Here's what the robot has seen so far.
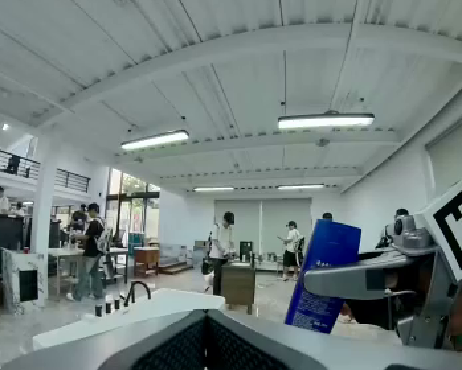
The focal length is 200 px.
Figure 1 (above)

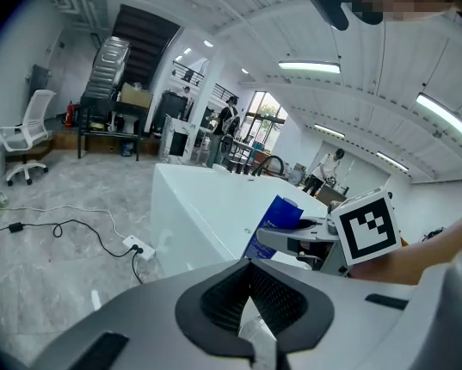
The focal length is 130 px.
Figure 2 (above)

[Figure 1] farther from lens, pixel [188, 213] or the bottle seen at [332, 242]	pixel [188, 213]
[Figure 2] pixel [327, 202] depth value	1.96 m
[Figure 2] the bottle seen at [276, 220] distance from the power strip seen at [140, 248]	0.87 m
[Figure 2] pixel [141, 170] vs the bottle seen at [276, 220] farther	pixel [141, 170]
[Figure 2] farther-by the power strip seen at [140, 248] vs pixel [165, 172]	0.12 m
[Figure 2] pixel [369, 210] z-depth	0.09 m
